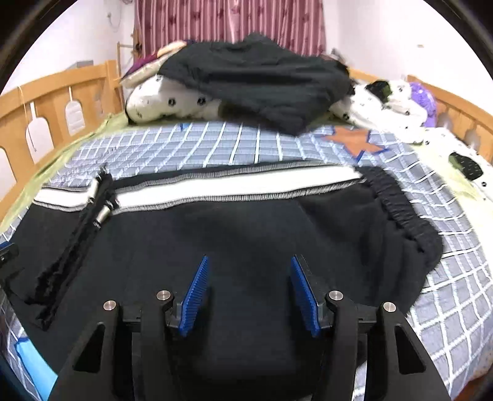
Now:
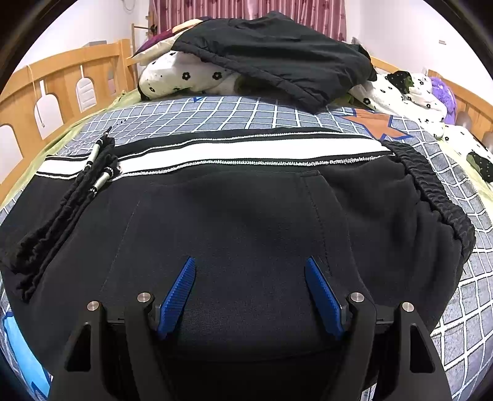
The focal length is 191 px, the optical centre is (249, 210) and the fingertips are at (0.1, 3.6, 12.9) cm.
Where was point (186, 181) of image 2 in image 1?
[182, 215]
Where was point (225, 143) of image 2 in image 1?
[213, 179]
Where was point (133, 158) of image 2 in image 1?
[130, 193]
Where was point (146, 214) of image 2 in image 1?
[148, 246]
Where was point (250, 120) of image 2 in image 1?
[234, 150]
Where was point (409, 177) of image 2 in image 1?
[377, 200]
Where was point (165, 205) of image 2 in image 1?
[166, 240]
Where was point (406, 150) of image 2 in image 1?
[376, 174]
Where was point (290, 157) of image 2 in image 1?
[271, 191]
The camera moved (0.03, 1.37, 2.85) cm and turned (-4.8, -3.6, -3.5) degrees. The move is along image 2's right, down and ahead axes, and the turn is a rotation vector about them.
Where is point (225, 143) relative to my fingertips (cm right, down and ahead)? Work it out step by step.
Same point in image 1: (213, 179)
Lens distortion: too large to triangulate
Depth: about 19.4 cm
Right of the camera: about -2.6 cm
Down from the camera: about -7.2 cm
Offset = (right, down, depth) - fingertips = (-2.6, -7.2, 19.4) - (0.1, 3.6, 12.9) = (-2.7, -10.8, 6.5) cm
Between the fingers? no
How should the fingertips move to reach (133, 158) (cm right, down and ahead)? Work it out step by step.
Same point in image 1: (130, 193)
Lens distortion: too large to triangulate
Depth: about 20.0 cm
Right of the camera: about -14.5 cm
Down from the camera: about -6.5 cm
Offset = (right, down, depth) - fingertips = (-14.5, -6.5, 20.0) - (0.1, 3.6, 12.9) = (-14.6, -10.1, 7.1) cm
Between the fingers? no
